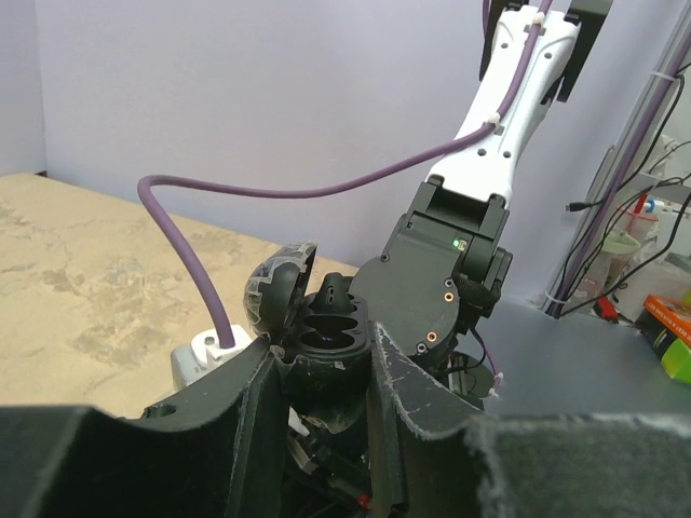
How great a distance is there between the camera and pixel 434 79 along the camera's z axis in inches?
26.61

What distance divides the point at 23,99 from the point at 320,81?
546 mm

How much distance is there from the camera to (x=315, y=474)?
9.68 inches

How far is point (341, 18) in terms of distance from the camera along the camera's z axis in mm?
663

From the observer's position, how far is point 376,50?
26.51 inches

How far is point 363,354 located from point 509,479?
0.08 m

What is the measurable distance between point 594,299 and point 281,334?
32.39 inches

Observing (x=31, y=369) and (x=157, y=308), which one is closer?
(x=31, y=369)

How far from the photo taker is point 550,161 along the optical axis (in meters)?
0.70

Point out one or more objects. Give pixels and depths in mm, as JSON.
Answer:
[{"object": "black nub", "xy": [334, 290], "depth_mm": 137}, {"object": "black charging case", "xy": [327, 338], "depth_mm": 117}]

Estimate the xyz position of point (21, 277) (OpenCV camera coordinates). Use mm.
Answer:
(-408, 19, 513)

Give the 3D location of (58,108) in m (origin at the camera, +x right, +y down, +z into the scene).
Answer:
(-0.564, -0.296, 0.800)

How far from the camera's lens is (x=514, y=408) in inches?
19.99

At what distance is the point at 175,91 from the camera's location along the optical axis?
75.0 cm

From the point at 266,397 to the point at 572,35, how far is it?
368 millimetres

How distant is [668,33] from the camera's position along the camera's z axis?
1.977 ft

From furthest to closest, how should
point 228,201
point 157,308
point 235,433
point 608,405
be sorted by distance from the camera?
point 228,201
point 608,405
point 157,308
point 235,433

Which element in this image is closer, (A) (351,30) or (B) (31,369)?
(B) (31,369)
